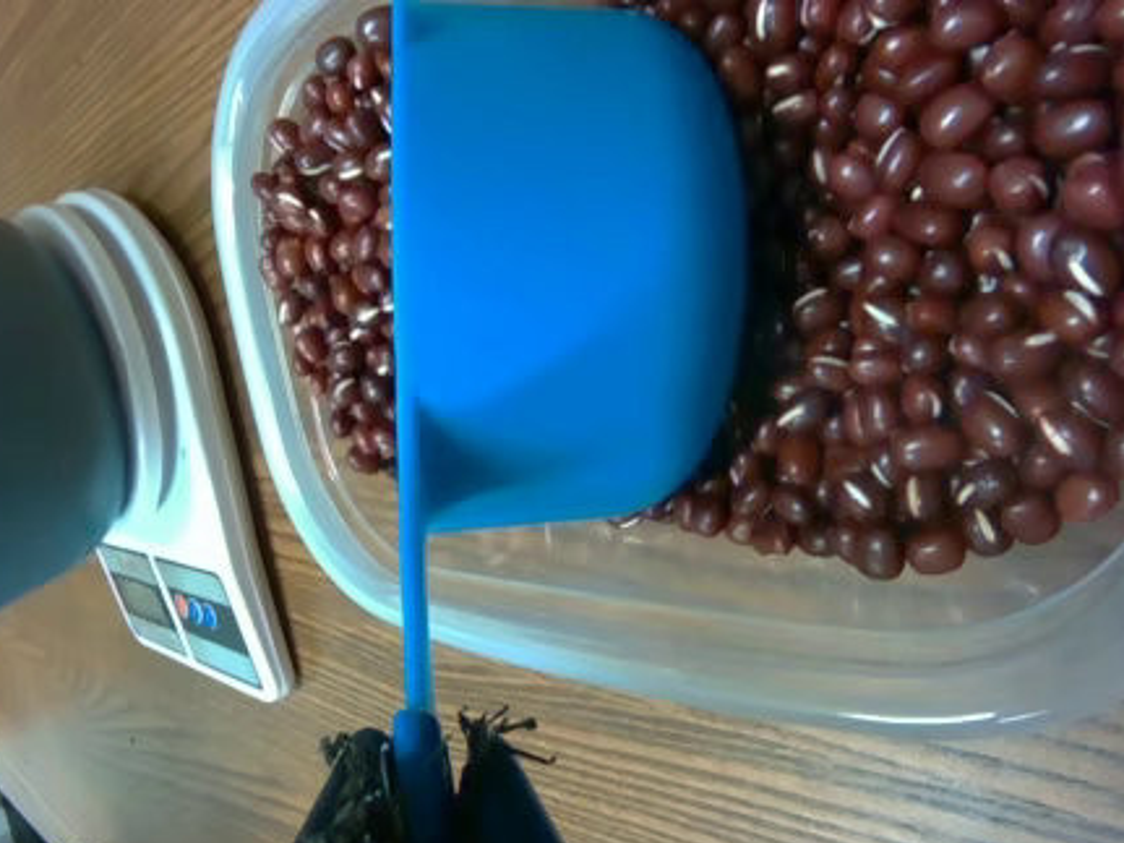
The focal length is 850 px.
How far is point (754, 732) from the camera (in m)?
0.20
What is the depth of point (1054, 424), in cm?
9.6
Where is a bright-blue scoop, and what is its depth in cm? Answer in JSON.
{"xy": [569, 194], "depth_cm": 10.7}
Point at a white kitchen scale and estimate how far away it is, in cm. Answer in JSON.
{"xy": [181, 549], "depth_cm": 36.1}
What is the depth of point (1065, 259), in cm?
9.2
